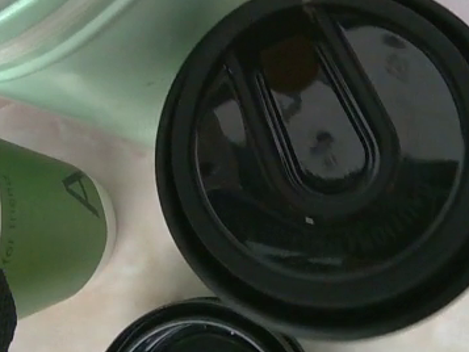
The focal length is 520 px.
Input: If the end effector wanted to touch the pale green holder seen at column 104, row 30, how should it shift along each of its own axes (m)?
Output: left by 0.036 m, up by 0.035 m and forward by 0.045 m
Input: Quick check: fingertips to the takeout coffee seen at column 235, row 284, along the approach axis, how far (m)?
Output: 0.021 m
Input: What lateral correction lines the TCP up with the takeout coffee seen at column 235, row 284 (m)?
Output: left by 0.006 m
